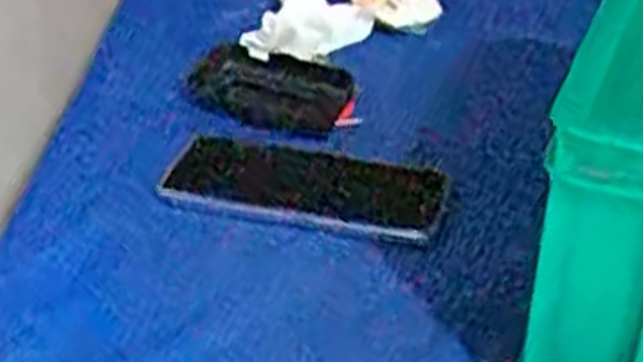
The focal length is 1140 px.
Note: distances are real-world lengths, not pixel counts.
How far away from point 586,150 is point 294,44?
1.281 ft

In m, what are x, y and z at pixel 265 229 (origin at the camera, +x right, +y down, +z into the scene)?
(-0.031, 0.027, 0.640)

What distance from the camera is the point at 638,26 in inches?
33.02

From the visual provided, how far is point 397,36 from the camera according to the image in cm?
89.8

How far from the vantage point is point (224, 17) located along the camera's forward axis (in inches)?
34.69

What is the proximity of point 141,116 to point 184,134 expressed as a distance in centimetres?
3.3

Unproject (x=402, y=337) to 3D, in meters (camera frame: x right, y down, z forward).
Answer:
(0.041, 0.081, 0.589)

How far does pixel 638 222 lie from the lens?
47.3 centimetres

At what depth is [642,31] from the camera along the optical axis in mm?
846

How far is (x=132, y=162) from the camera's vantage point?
0.712 metres

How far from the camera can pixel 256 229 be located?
64.0 cm

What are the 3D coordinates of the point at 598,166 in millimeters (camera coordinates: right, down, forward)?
(107, -5, 455)

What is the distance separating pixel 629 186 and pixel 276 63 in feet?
1.242

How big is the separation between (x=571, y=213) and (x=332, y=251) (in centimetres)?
17.7

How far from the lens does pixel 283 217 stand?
639 millimetres

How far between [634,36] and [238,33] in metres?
0.288

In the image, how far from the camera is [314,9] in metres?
0.915
